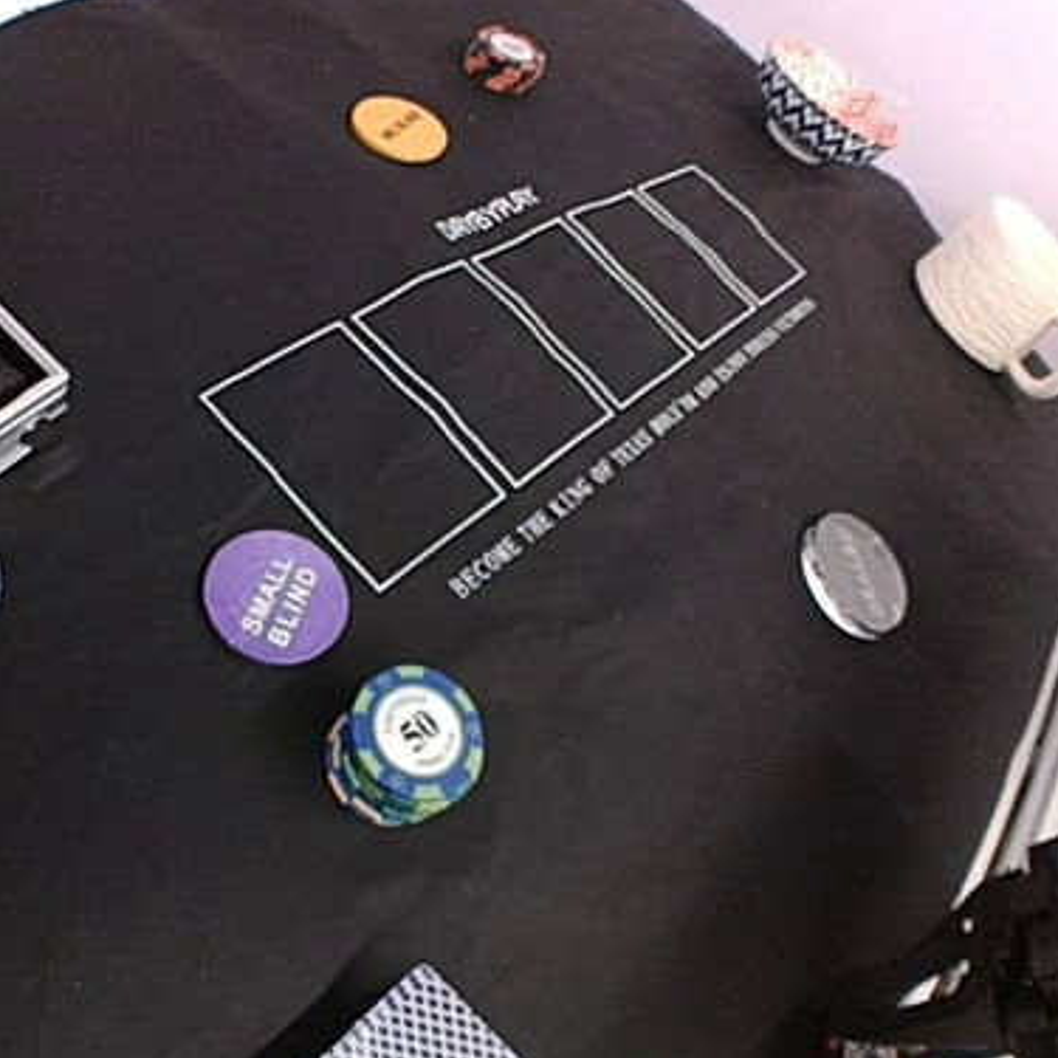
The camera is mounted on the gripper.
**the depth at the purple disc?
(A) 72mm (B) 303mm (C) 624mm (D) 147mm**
(B)

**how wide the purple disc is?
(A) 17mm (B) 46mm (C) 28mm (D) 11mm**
(B)

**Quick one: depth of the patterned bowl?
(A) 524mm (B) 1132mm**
(A)

